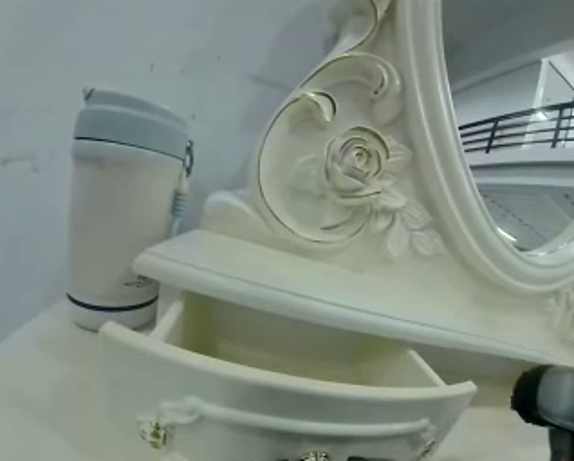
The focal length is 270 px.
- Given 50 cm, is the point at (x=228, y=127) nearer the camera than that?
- Yes
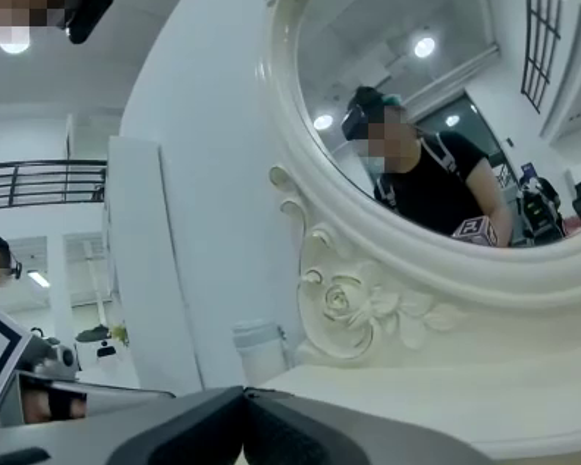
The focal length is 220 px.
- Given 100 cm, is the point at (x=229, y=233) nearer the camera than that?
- Yes
